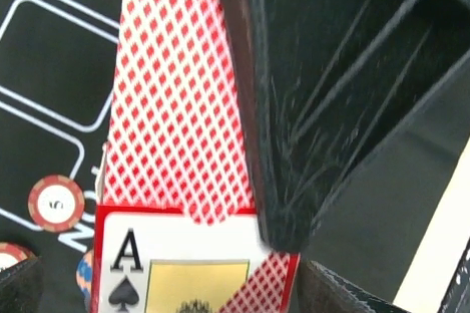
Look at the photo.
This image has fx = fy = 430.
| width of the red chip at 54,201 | 4.0 centimetres |
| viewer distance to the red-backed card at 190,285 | 12.9 centimetres |
